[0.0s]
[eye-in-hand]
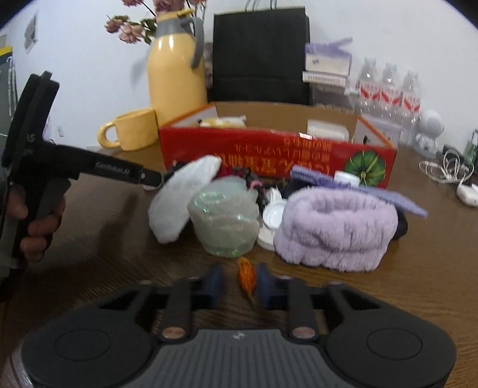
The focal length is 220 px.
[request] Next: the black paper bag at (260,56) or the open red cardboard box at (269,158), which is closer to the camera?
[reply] The open red cardboard box.
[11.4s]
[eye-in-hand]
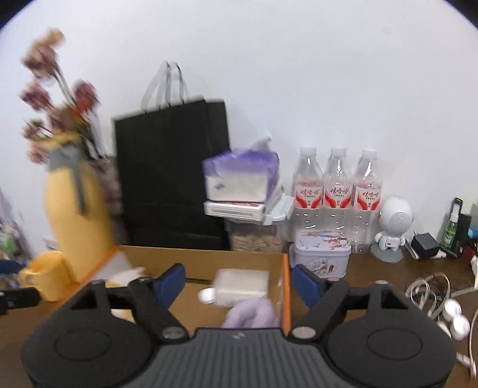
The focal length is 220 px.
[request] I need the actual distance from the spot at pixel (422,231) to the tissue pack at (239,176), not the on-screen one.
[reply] Roughly 469 mm.
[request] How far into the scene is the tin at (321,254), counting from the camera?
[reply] Roughly 365 mm.
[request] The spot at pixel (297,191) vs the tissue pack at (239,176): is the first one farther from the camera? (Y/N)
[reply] Y.
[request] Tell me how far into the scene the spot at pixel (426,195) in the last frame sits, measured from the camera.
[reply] Roughly 379 mm.
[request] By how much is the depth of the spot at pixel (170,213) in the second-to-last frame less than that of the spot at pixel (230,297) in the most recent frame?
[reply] 116 mm.
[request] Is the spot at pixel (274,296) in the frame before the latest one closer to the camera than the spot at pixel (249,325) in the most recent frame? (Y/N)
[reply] Y.
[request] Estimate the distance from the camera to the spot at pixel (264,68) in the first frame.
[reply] Roughly 454 mm.
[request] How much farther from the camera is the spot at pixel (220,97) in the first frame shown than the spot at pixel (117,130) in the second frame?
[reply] 129 mm.
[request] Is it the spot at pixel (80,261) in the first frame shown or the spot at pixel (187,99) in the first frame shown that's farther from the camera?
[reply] The spot at pixel (187,99) in the first frame shown.
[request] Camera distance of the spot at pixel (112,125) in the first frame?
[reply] Roughly 407 mm.
